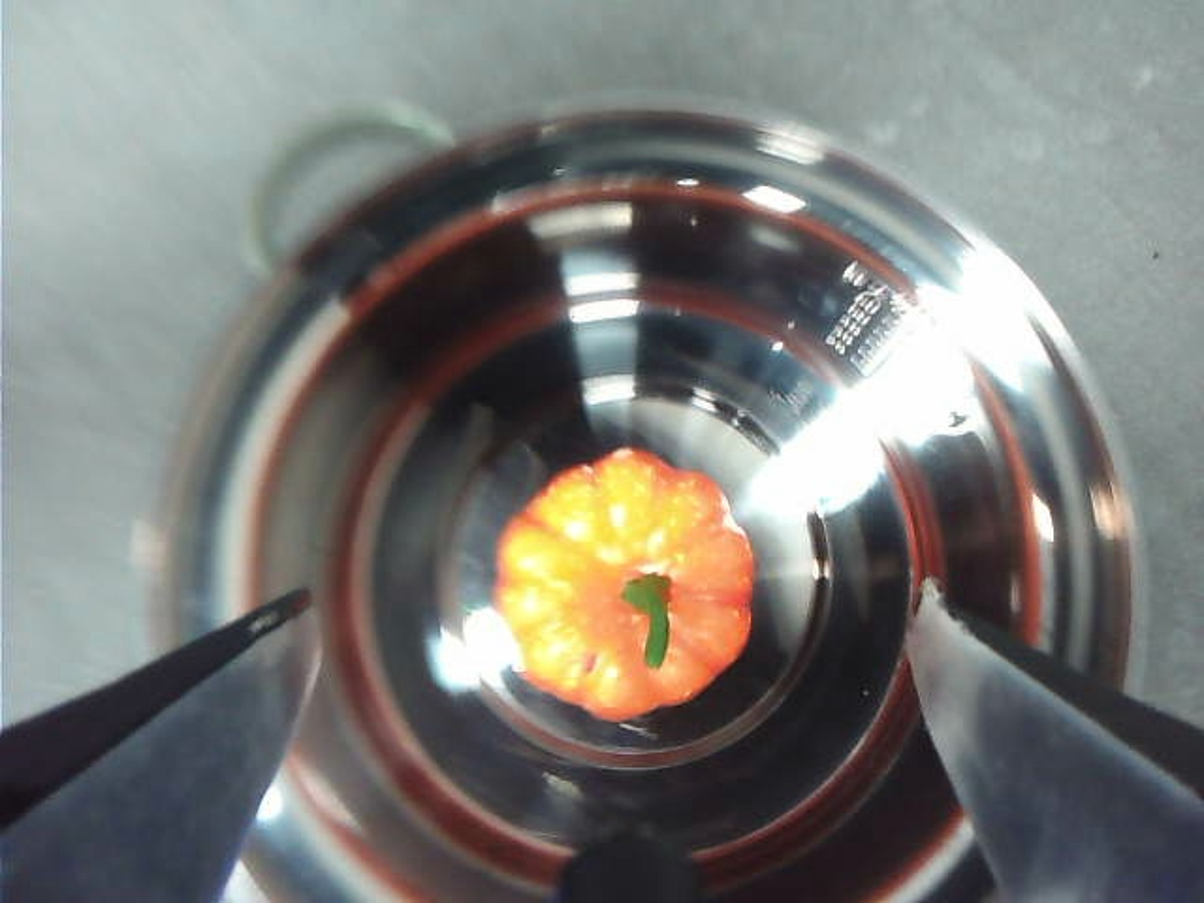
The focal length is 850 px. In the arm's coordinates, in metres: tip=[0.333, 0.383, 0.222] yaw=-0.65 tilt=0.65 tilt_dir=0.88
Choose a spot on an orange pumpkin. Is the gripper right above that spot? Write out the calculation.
Orange pumpkin: pixel (625, 563)
Spot straight below the gripper: (600, 642)
Offset right in the image ~ 0.006 m
Offset up in the image ~ 0.021 m
Image right, in the arm's axes = (cos(yaw), sin(yaw)) = (cos(-0.65), sin(-0.65)) = (0.796, -0.605)
Image up, in the arm's axes = (-sin(yaw), cos(yaw)) = (0.605, 0.796)
Move = offset right * image right + offset up * image up = 0.006 * (0.796, -0.605) + 0.021 * (0.605, 0.796) = (0.017, 0.013) m
Target = tip + move = (0.333, 0.383) + (0.017, 0.013) = (0.350, 0.396) m
Length of the move = sqrt(0.017**2 + 0.013**2) = 0.021 m
Lined up (within 0.02 m)? 0.021 >= 0.02, so no
